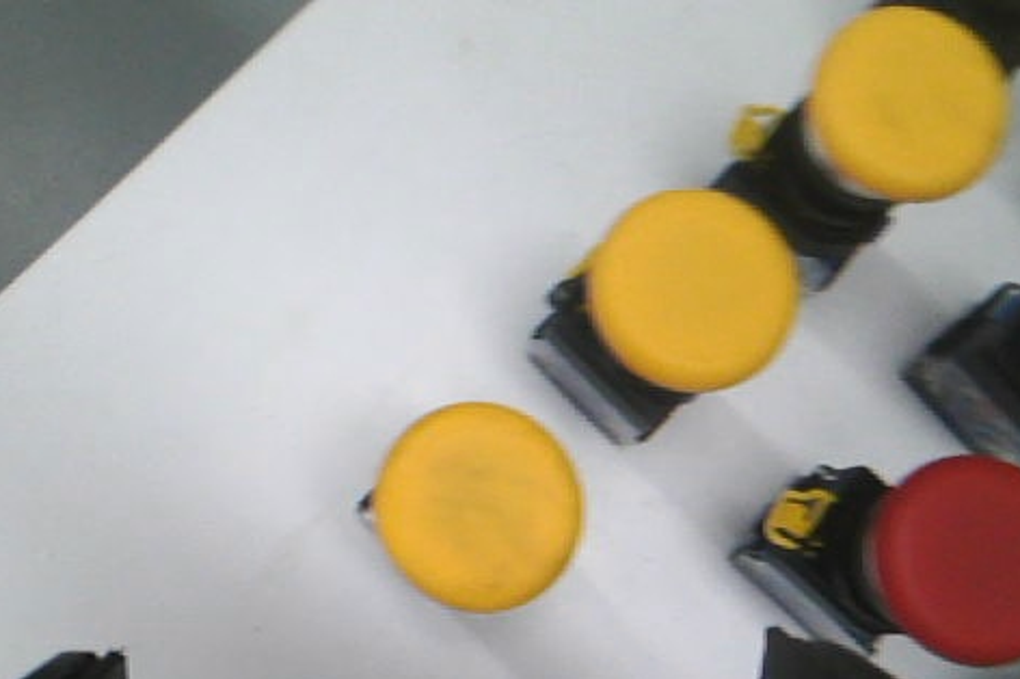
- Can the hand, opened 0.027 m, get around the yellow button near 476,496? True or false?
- False
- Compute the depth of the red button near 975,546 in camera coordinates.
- About 0.192 m
